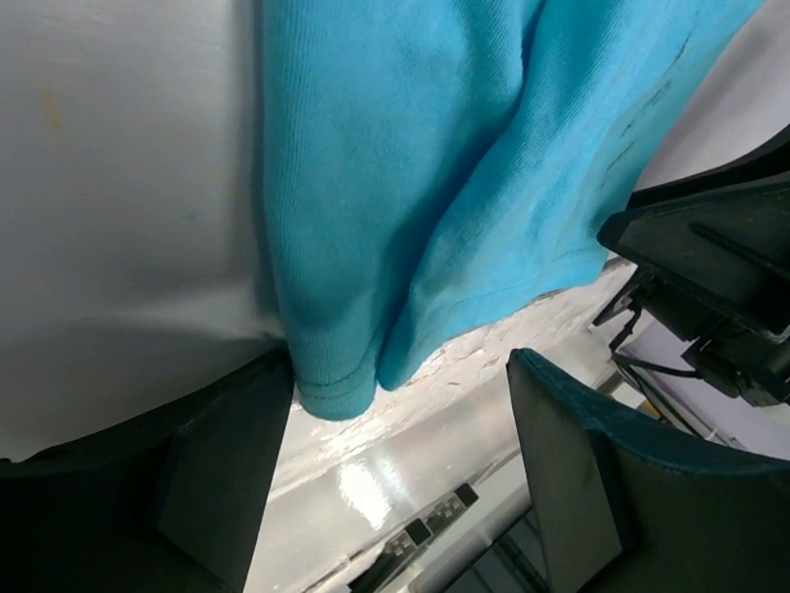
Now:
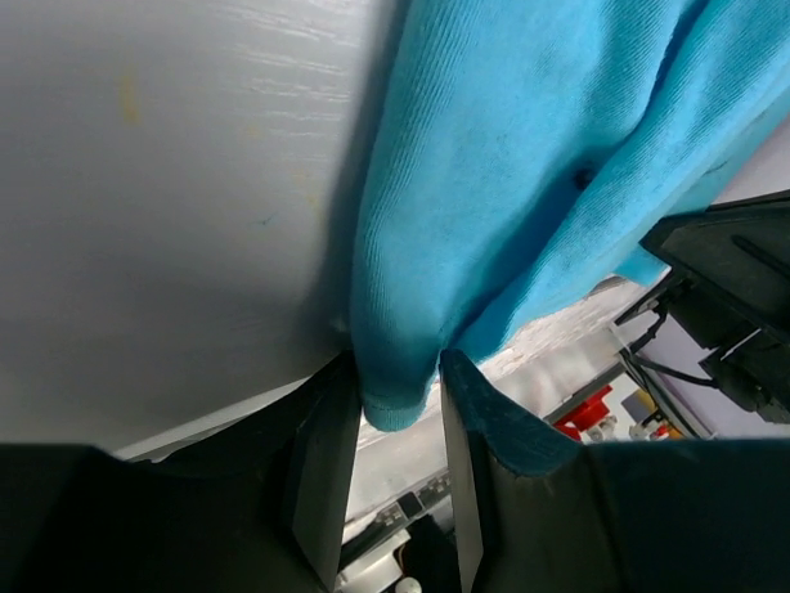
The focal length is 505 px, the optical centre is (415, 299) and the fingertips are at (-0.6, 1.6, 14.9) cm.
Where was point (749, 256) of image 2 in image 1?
[710, 243]
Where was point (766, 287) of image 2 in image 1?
[731, 274]
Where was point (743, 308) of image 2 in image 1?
[709, 297]
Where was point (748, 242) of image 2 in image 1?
[707, 229]
